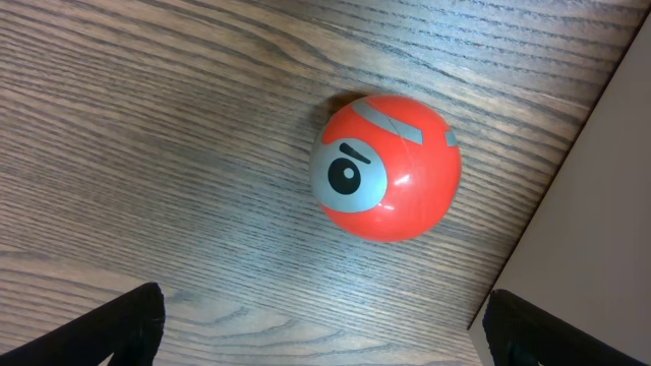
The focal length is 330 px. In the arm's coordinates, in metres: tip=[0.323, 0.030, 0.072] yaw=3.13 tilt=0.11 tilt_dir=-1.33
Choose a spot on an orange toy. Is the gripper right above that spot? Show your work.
Orange toy: at (385, 158)
Where the gripper would land: (329, 195)
Gap right in the picture ≈ 0.019 m
Gap up in the picture ≈ 0.036 m
Picture right, in the arm's axes = (cos(yaw), sin(yaw)) = (cos(3.13), sin(3.13)) = (-1.000, 0.012)
Picture up, in the arm's axes = (-sin(yaw), cos(yaw)) = (-0.012, -1.000)
Move = gap right * picture right + gap up * picture up = 0.019 * (-1.000, 0.012) + 0.036 * (-0.012, -1.000) = (-0.019, -0.036) m
New position = tip + move = (0.323, 0.030) + (-0.019, -0.036) = (0.304, -0.006) m
Length of the move = sqrt((-0.019)^2 + (-0.036)^2) = 0.041 m
Lined up (within 0.02 m)? 0.041 >= 0.02, so no
